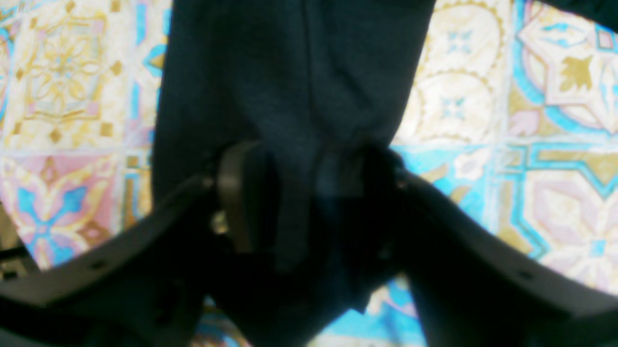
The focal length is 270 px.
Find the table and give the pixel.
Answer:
[483,96]

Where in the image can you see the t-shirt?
(289, 72)

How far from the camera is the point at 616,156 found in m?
0.100

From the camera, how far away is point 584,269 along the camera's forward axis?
0.331 ft
